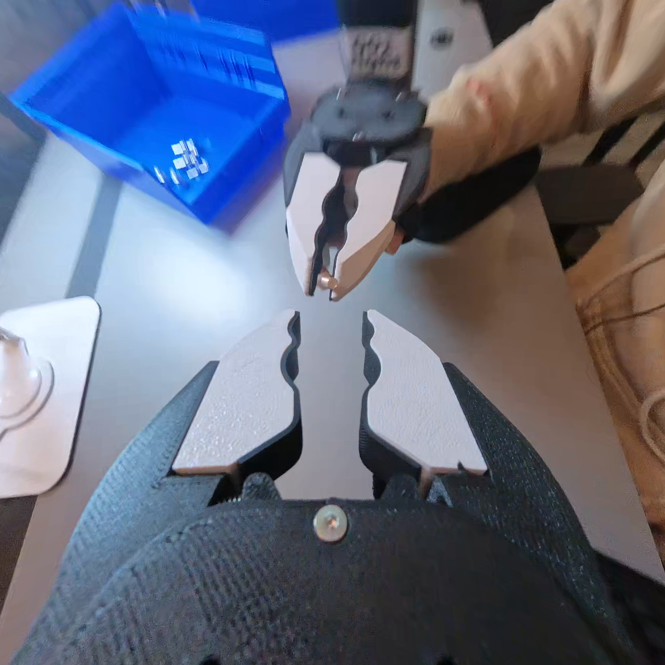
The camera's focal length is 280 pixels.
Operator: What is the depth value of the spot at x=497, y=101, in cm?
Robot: About 26.1 cm.
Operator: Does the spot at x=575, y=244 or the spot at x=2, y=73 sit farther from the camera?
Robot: The spot at x=2, y=73.
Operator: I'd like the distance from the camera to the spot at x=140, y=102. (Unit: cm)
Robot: About 46.5 cm.
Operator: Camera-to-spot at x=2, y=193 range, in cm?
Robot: About 169.5 cm.
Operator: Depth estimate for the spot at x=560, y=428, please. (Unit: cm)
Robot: About 24.1 cm.
